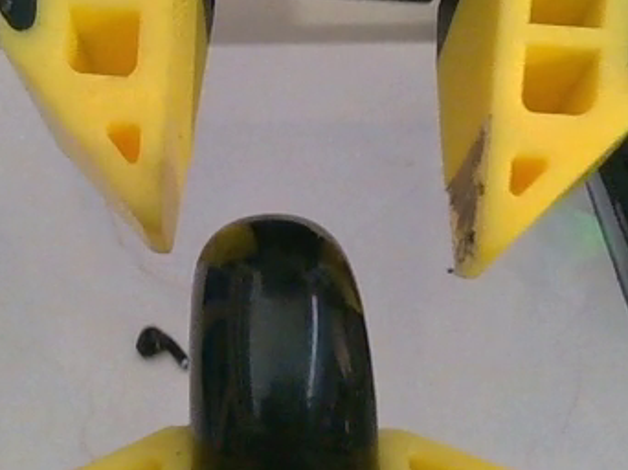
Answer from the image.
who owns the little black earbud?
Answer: can't tell from the photo
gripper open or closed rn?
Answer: It's open, with a clear gap between the finger tips.
What is the direct line distance between the spot at (144, 415) and the point @ (285, 421)? Use metres.
Answer: 0.296 m
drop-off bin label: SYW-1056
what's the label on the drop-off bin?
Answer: SYW-1056
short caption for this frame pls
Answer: Yellow gripper above a pale surface
